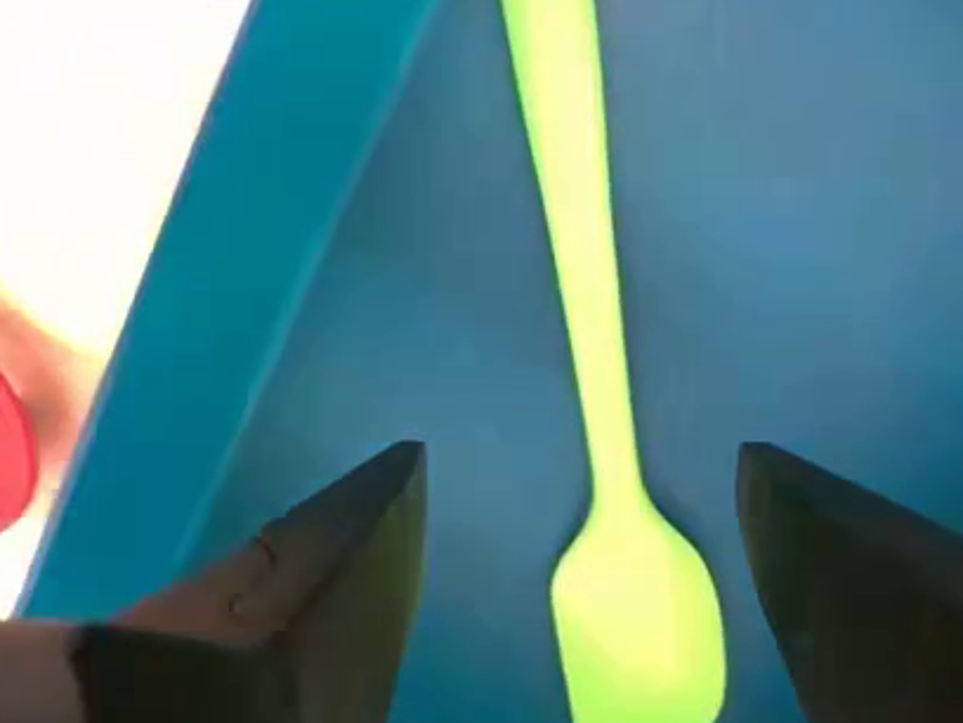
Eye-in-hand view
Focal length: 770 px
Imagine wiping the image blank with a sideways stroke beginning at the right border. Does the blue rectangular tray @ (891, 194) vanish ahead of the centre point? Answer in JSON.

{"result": "yes"}

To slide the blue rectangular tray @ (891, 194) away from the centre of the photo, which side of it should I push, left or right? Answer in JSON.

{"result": "left"}

